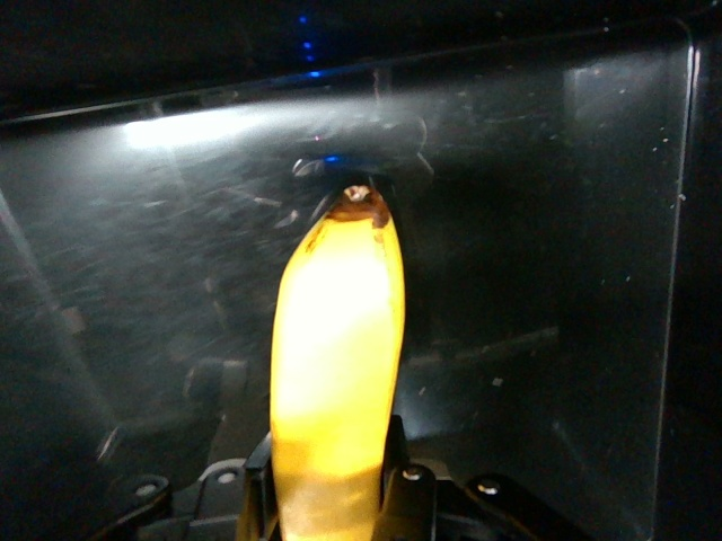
greater camera distance (the banana at (340, 372), the point at (199, 327)) ... The point at (199, 327).
d(the banana at (340, 372), the point at (199, 327)) ... 2.7in.
deeper of the point at (80, 442) and the point at (659, 136) ... The point at (80, 442).
range the point at (47, 107) to the point at (345, 343) ... 4.4in.
farther of the point at (47, 107) and the point at (345, 343) ... The point at (47, 107).
sensor-to-point at (37, 319) distance ... 5.9in.
the point at (680, 298) distance from viewpoint ... 6.1in.
Euclidean distance the point at (680, 298) to the point at (659, 136) ... 2.3in.
